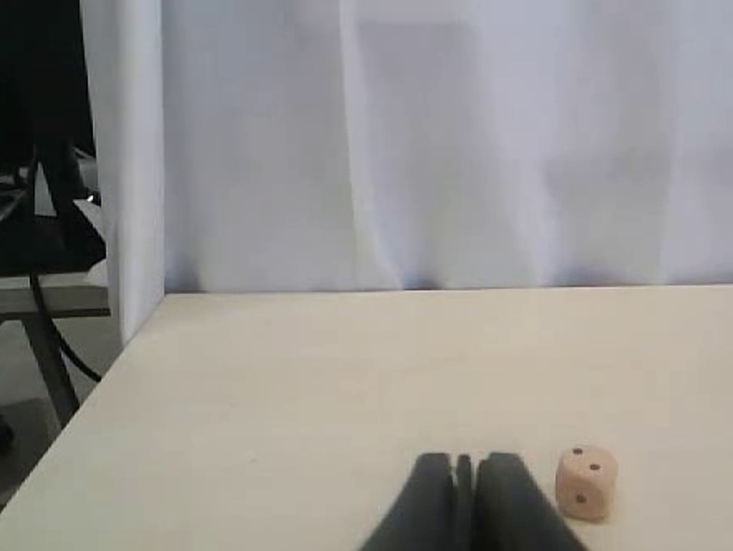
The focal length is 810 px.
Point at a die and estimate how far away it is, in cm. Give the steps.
Location: (586, 482)
Endpoints: (577, 518), (592, 447)
Size in the image = √((592 − 577)² + (518 − 447)²) = 73 px
Actual size ≈ 3.8 cm
Distance from the camera = focal length × actual size / size in the image = 810 × 3.8 / 73 = 42.2 cm
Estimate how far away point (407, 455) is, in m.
0.49
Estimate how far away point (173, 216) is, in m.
0.66
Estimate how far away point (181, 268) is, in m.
0.69
